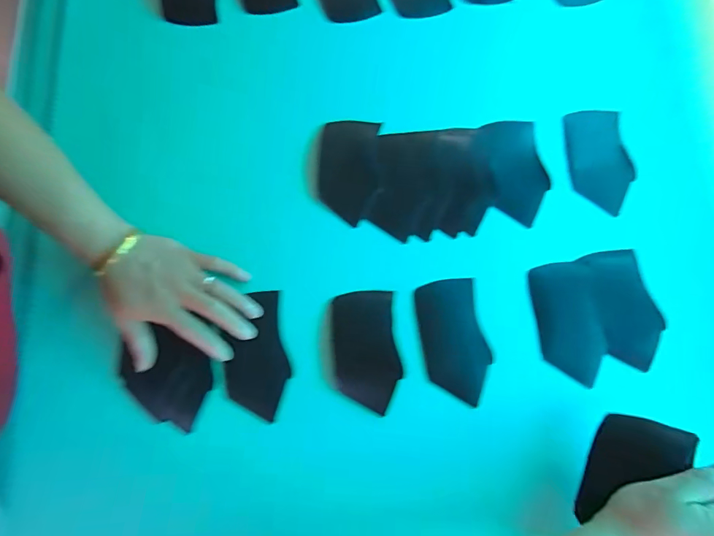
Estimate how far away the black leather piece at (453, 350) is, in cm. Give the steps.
Edges: (446, 279), (472, 407)
Actual size ≈ 13.8 cm
Size in pixels = √((472 − 446)² + (407 − 279)²) = 131 px
Focal length ≈ 410 px
Depth = focal length × actual size / size in pixels = 410 × 13.8 / 131 = 43.2 cm
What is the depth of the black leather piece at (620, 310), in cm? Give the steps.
Edges: (606, 251), (647, 370)
Actual size ≈ 13.6 cm
Size in pixels = √((647 − 606)² + (370 − 251)²) = 126 px
Depth = focal length × actual size / size in pixels = 410 × 13.6 / 126 = 44.3 cm
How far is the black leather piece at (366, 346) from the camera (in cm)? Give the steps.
Edges: (367, 291), (379, 415)
Actual size ≈ 13.1 cm
Size in pixels = √((379 − 367)² + (415 − 291)²) = 125 px
Depth = focal length × actual size / size in pixels = 410 × 13.1 / 125 = 43.0 cm
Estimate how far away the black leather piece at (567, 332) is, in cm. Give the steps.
Edges: (565, 262), (590, 388)
Actual size ≈ 13.9 cm
Size in pixels = √((590 − 565)² + (388 − 262)²) = 128 px
Depth = focal length × actual size / size in pixels = 410 × 13.9 / 128 = 44.5 cm
